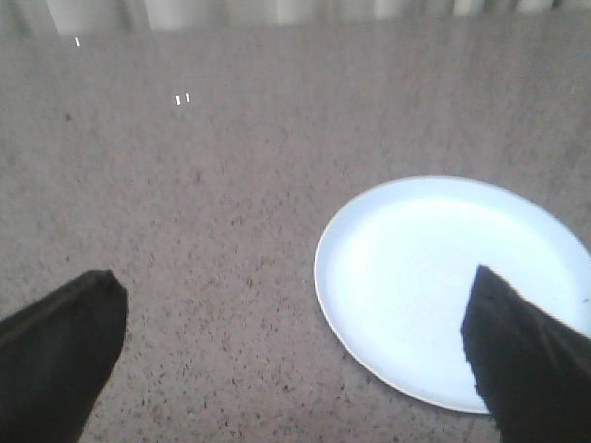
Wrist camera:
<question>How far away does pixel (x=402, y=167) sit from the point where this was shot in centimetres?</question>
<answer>42.0</answer>
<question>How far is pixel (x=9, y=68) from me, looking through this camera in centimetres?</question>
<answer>57.8</answer>
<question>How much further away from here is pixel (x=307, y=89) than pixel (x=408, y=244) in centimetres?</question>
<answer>14.9</answer>
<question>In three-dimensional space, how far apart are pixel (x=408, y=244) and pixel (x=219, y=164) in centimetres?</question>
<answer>18.4</answer>
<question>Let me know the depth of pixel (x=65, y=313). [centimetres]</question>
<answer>8.2</answer>
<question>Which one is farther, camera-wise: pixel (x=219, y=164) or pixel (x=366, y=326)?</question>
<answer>pixel (x=219, y=164)</answer>
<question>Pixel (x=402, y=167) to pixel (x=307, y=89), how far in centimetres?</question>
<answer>15.5</answer>
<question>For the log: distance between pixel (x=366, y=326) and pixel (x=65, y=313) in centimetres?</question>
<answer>25.6</answer>
